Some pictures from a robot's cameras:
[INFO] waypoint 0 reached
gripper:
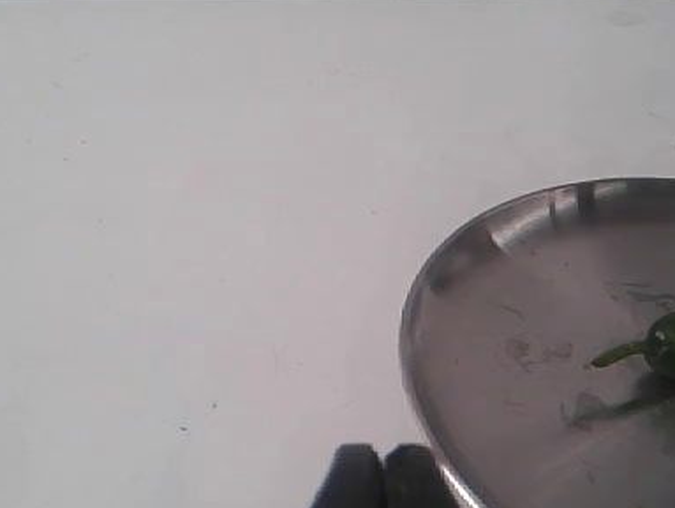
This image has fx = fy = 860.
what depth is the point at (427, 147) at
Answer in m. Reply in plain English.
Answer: The depth of the point at (427, 147) is 0.511 m.
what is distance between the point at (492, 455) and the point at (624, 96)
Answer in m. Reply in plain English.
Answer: The distance of the point at (492, 455) from the point at (624, 96) is about 0.347 m.
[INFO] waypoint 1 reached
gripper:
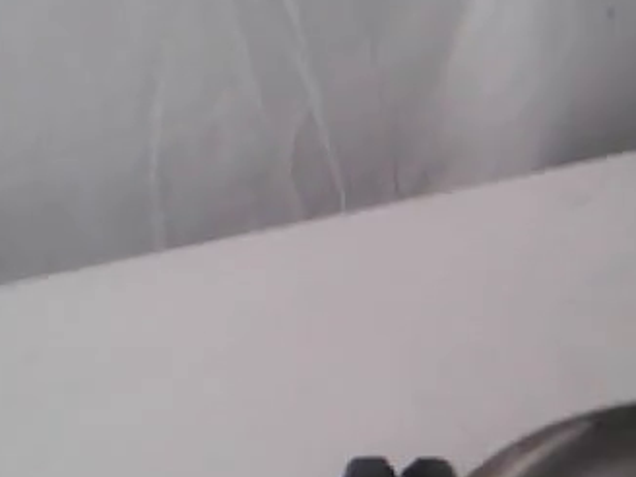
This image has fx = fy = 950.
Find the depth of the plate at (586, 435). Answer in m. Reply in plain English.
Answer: The depth of the plate at (586, 435) is 0.453 m.
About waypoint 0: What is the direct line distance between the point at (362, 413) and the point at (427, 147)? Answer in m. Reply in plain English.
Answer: In the real scene, the point at (362, 413) and the point at (427, 147) are separated by 0.226 m, point to point.
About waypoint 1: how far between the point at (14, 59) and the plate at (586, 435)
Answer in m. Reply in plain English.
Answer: The segment joining the point at (14, 59) and the plate at (586, 435) has a length of 0.487 m.
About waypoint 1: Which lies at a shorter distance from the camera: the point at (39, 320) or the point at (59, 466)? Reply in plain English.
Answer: Between the point at (39, 320) and the point at (59, 466), the one closer to the camera is the point at (59, 466).
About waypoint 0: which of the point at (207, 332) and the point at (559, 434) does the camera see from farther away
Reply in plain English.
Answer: As for the point at (207, 332) and the point at (559, 434), the farther away is the point at (207, 332).
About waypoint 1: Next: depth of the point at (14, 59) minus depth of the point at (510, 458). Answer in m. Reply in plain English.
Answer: Behind the point at (510, 458), at a greater camera distance, sits the point at (14, 59), by 0.267 m.
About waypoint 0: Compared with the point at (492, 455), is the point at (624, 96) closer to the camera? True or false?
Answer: false
